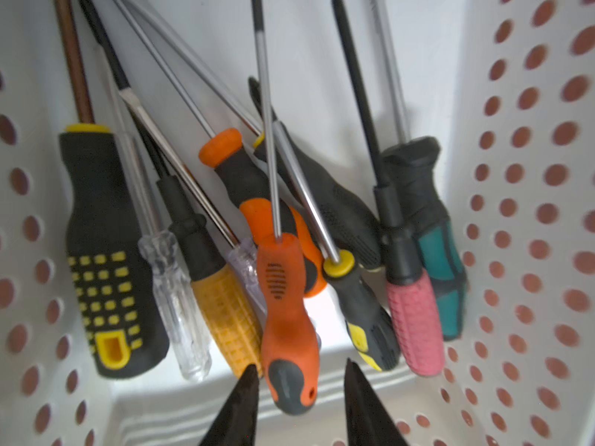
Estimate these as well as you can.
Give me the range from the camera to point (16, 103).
3.6in
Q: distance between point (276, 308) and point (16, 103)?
4.6in
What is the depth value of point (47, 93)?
3.9in
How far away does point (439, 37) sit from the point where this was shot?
5.1in
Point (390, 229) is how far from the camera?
4.4in
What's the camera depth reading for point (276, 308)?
4.1in
